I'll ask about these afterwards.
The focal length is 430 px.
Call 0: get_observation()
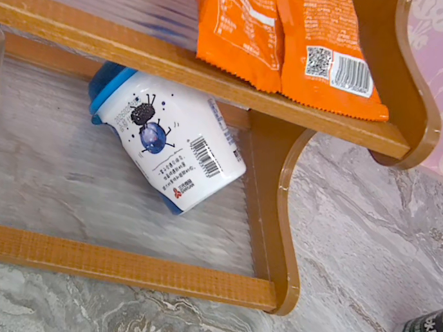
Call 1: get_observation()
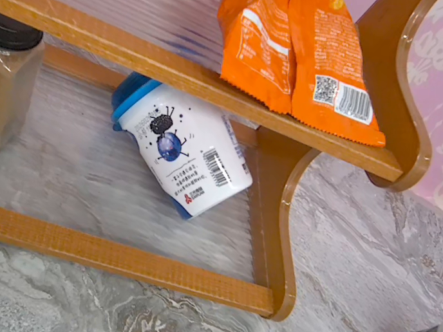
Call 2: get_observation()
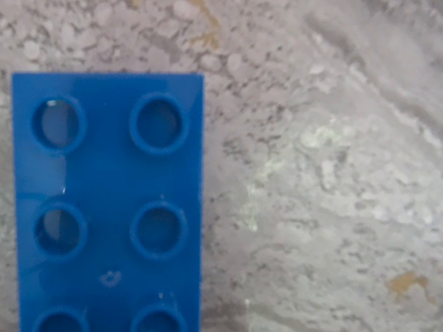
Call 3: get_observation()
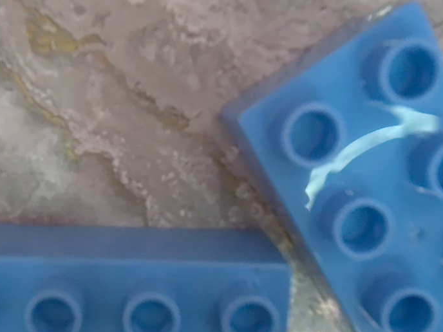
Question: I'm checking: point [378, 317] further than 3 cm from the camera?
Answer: yes

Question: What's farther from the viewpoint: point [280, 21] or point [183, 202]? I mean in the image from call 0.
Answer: Point [183, 202] sits farther back.

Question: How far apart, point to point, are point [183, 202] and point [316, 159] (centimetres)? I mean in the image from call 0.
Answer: Roughly 23.5 cm.

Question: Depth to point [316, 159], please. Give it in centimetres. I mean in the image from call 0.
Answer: Roughly 50.5 cm.

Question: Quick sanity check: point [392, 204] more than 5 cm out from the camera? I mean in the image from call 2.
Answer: yes

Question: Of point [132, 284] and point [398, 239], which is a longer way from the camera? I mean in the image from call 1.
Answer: Point [398, 239] sits farther back.

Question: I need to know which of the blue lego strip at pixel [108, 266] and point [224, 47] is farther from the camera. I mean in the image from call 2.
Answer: Farther: point [224, 47]

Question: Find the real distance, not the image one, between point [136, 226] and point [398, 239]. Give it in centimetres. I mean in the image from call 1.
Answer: The distance is about 35.1 cm.

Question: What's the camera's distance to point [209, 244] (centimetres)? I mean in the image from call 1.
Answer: The depth is 38.4 cm.

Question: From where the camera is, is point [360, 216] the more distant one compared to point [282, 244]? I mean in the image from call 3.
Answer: no

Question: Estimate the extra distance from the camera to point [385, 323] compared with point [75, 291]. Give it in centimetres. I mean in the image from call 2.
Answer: It's 3.8 cm farther away.

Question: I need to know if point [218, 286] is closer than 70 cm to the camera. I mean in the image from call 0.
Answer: yes

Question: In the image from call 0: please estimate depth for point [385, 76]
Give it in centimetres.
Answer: Estimated at 29.6 cm.

